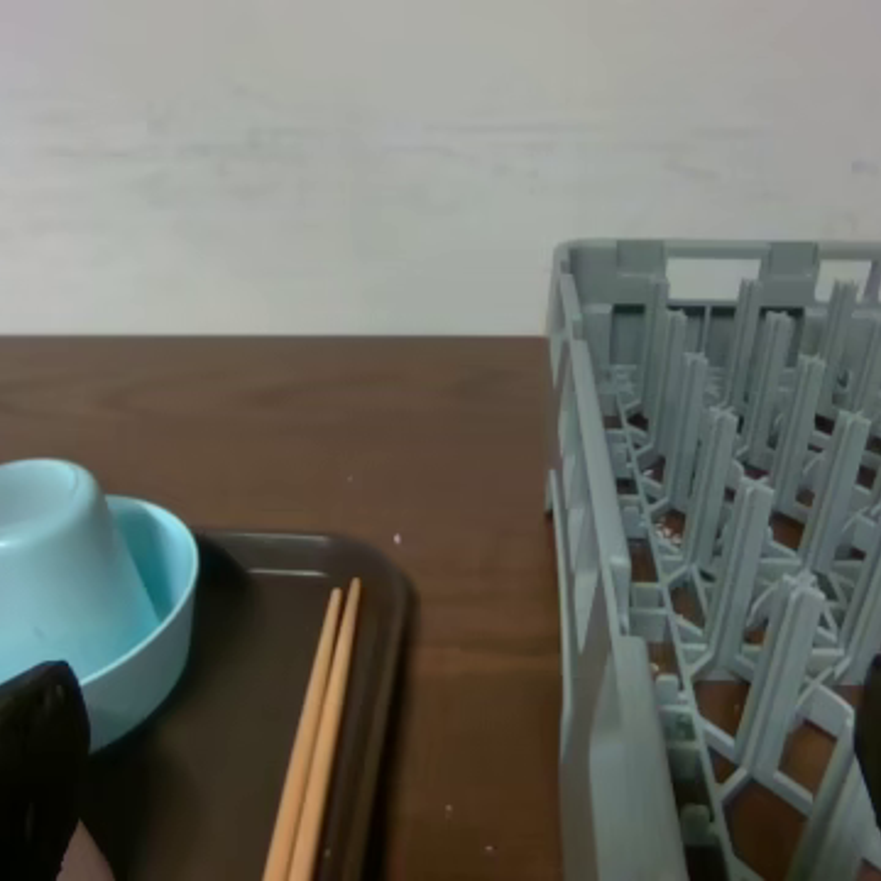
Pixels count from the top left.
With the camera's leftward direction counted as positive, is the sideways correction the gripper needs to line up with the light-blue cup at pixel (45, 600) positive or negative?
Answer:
Positive
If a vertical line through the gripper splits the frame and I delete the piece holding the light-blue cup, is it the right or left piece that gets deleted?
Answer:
Left
